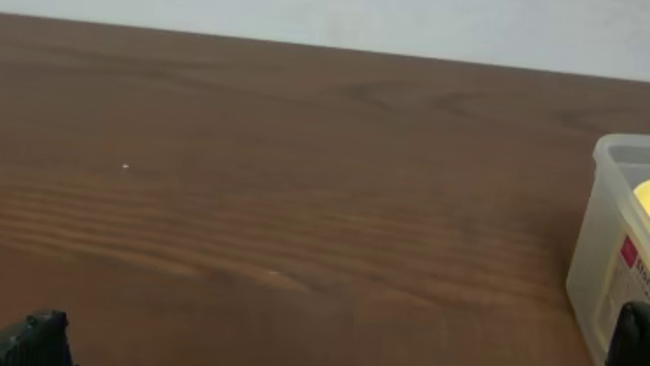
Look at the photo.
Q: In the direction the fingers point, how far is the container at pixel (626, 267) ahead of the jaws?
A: 12.8 centimetres.
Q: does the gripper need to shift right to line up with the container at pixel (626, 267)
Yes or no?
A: Yes.
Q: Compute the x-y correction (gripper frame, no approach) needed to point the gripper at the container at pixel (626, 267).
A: Right: 13.1 centimetres; down: 9.0 centimetres.
